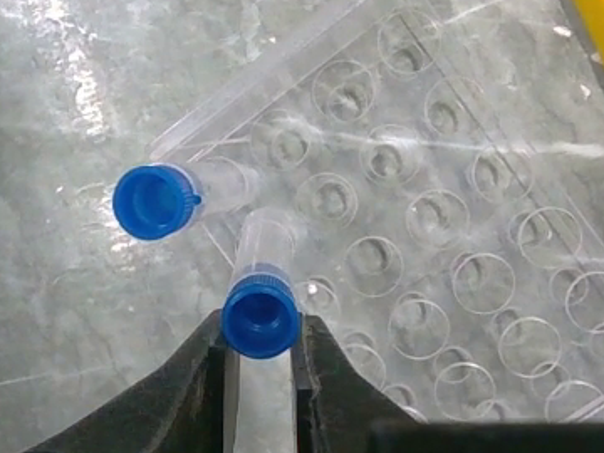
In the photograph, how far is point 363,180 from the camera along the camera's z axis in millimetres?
207

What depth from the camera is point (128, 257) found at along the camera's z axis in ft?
0.71

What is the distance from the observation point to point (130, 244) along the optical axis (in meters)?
0.21

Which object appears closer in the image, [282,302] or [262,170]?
[282,302]

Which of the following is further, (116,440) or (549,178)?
(549,178)

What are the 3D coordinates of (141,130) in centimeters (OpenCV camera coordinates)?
(-4.7, -2.8, 21.2)

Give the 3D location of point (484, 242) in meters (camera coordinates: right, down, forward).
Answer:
(0.051, 0.005, 0.205)

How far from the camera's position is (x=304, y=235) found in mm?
210

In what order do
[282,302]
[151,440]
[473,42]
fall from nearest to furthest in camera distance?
[151,440] → [282,302] → [473,42]

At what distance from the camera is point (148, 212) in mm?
126

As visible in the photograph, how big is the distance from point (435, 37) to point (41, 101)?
0.12 m

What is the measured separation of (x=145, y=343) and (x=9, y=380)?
45 mm

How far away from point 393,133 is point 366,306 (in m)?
0.05

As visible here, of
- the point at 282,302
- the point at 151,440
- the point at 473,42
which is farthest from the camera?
the point at 473,42

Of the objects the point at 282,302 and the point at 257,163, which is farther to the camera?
the point at 257,163

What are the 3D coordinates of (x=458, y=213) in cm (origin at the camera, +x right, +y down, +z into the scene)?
(4.4, -0.3, 20.5)

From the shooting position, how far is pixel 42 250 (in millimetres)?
218

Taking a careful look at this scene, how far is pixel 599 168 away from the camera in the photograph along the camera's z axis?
0.20 meters

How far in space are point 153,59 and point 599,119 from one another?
126 mm

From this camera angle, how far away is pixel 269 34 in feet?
0.68

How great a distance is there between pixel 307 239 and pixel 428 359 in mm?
49

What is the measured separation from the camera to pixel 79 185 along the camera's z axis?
8.46 inches

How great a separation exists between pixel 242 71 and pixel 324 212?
4.6 centimetres
